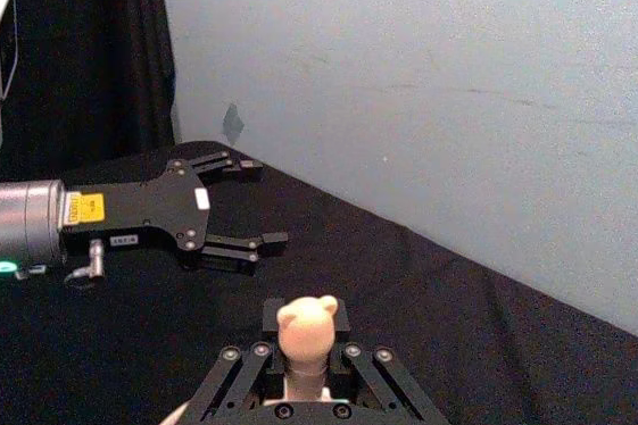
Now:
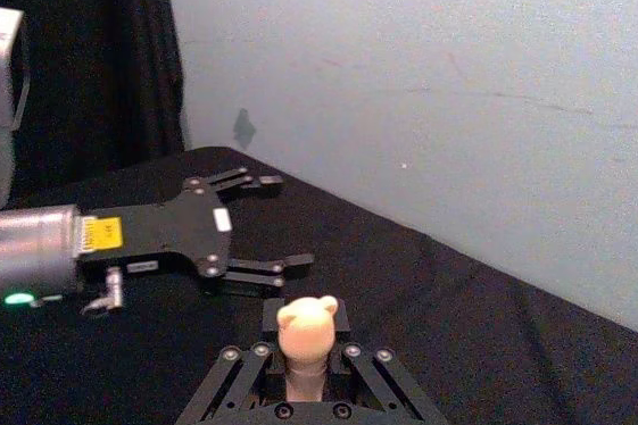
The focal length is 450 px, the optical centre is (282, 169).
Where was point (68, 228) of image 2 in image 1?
[54, 201]
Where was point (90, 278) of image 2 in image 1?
[74, 252]
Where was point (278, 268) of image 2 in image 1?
[253, 245]
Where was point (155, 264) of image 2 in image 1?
[135, 238]
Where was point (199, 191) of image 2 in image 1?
[181, 172]
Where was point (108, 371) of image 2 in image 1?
[90, 346]
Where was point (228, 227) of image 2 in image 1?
[207, 206]
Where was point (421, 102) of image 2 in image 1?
[402, 98]
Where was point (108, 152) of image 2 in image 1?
[99, 144]
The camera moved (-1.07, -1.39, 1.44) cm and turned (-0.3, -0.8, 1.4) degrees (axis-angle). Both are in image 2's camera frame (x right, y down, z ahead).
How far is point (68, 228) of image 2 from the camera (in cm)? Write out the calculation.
Same point in image 1: (54, 201)
Lens distortion: small
Corrected for the turn = (54, 201) rotated by (0.3, 0.8, -1.4) degrees = (63, 204)
Disparity in y = 204 − 228 = -24 px
Pixels from centre = 204 − 169 = 35 px
Depth = (focal length × move down − pixels from centre × move ahead) / disparity = (450 × (-1.39) − 35 × 1.44) / (-24) = (-625.5 − 50.4) / (-24) = -675.9 / (-24) = 28.2 cm
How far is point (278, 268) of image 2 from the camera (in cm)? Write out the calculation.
Same point in image 1: (253, 245)
Lens distortion: small
Corrected for the turn = (253, 245) rotated by (0.3, 0.8, -1.4) degrees = (261, 243)
Disparity in y = 243 − 268 = -25 px
Pixels from centre = 243 − 169 = 74 px
Depth = (focal length × move down − pixels from centre × move ahead) / disparity = (450 × (-1.39) − 74 × 1.44) / (-25) = (-625.5 − 106.56) / (-25) = -732.06 / (-25) = 29.3 cm
